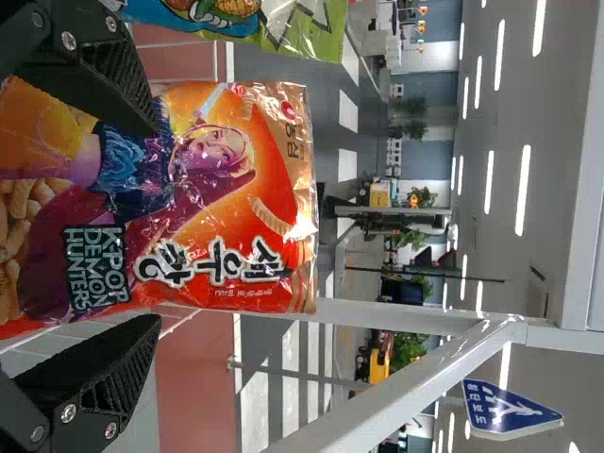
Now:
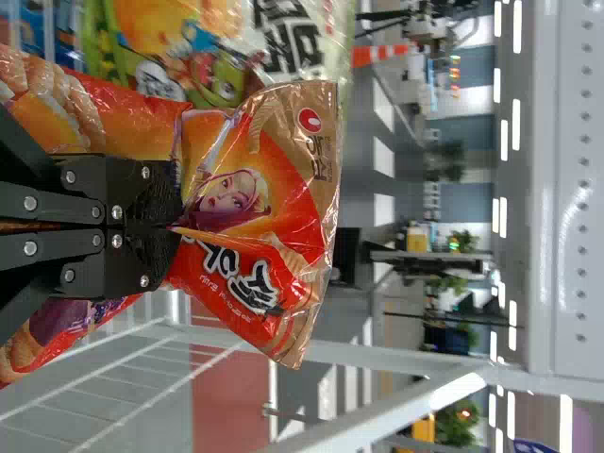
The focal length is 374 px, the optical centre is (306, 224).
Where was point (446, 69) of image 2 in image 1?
[413, 21]
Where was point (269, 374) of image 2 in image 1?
[233, 330]
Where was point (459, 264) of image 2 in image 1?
[420, 219]
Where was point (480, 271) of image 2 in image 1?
[441, 226]
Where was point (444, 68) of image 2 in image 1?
[412, 19]
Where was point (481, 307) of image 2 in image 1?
[437, 260]
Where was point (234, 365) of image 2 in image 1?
[197, 322]
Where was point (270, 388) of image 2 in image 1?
[234, 342]
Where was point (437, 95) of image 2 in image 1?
[403, 49]
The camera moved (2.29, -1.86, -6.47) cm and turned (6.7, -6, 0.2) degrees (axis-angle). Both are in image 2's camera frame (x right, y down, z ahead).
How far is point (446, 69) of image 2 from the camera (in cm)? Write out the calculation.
Same point in image 1: (413, 21)
Lens distortion: small
Without the rotation = (413, 21) rotated by (-6.7, 6, -0.2) degrees = (449, 68)
Parallax in x = 449 - 446 = 3 px, too small to triangulate
Estimated depth: about 661.1 cm
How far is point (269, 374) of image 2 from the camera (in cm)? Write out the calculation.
Same point in image 1: (233, 330)
Lens distortion: small
Without the rotation = (233, 330) rotated by (-6.7, 6, -0.2) degrees = (271, 377)
Parallax in y = 377 - 374 = 3 px, too small to triangulate
Estimated depth: about 250.5 cm
